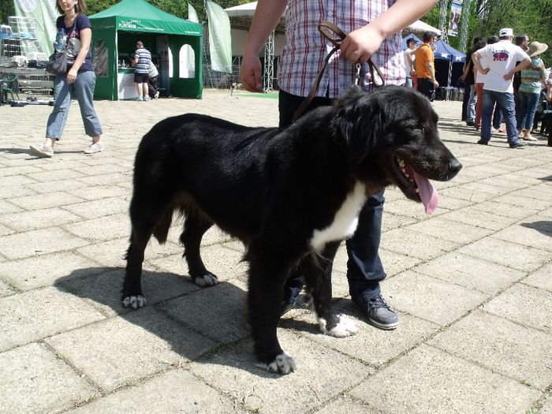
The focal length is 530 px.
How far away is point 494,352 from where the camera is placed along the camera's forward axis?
289cm

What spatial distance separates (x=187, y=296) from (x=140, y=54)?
15448 mm

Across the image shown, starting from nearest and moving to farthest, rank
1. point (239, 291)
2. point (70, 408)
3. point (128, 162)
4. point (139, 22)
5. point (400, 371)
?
point (70, 408) → point (400, 371) → point (239, 291) → point (128, 162) → point (139, 22)

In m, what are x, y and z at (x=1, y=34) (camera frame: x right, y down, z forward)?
(-8.50, -5.36, 16.45)

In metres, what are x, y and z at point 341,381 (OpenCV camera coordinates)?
(0.32, 0.84, 2.55)

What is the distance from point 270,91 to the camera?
25.2 m

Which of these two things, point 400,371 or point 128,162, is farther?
point 128,162

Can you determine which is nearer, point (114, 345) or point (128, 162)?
point (114, 345)

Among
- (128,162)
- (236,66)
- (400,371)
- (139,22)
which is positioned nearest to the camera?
(400,371)

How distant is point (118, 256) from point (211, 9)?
17.2 metres

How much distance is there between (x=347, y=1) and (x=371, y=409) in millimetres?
2061

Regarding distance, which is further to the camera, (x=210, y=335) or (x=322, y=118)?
(x=210, y=335)

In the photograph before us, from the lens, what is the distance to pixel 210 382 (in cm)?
250

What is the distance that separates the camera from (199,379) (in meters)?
2.51

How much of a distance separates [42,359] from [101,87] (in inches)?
654

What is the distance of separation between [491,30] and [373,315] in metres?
51.6

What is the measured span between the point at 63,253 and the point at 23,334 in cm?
131

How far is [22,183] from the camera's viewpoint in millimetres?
6133

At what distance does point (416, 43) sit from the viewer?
60.3 ft

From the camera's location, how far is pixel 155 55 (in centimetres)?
2030

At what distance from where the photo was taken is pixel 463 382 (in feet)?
8.46

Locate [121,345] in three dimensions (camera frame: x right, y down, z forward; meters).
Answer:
(-0.82, 0.73, 2.80)

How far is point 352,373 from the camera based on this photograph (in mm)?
2629
